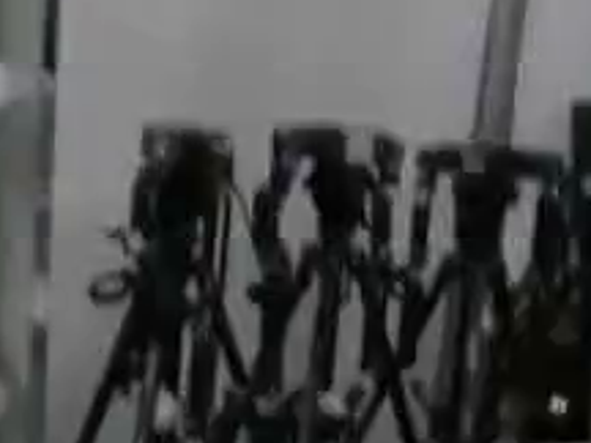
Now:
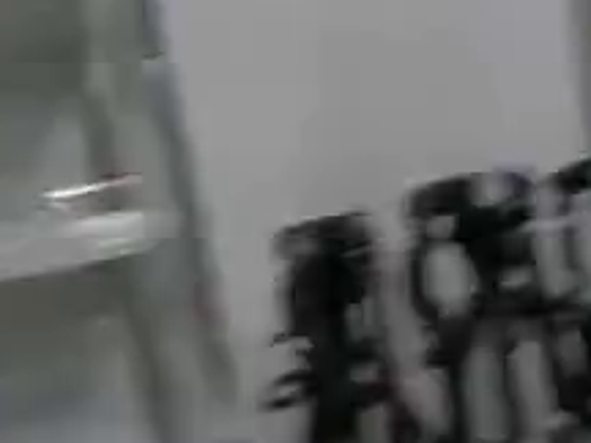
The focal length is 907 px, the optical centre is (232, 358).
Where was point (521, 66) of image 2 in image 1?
[429, 37]
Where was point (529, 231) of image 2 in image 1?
[388, 197]
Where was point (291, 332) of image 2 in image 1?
[129, 229]
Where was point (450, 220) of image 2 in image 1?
[309, 164]
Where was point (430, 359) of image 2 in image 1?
[253, 292]
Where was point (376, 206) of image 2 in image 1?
[255, 131]
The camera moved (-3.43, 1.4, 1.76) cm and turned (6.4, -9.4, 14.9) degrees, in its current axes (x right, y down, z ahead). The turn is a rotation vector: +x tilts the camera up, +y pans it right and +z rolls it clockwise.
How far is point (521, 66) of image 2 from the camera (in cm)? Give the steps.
In image 1: (429, 37)
Lens distortion: small
Corrected for the turn = (429, 37) rotated by (-6.4, 9.4, -14.9) degrees = (501, 77)
Disparity in x = 501 − 521 = -20 px
Pixels from centre = 501 − 232 = 269 px
Depth = (focal length × move right − pixels from centre × move ahead) ÷ disparity = (907 × (-3.43) − 269 × 1.76) ÷ (-20) = (-3111.01 − 473.44) ÷ (-20) = -3584.45 ÷ (-20) = 179.2 cm
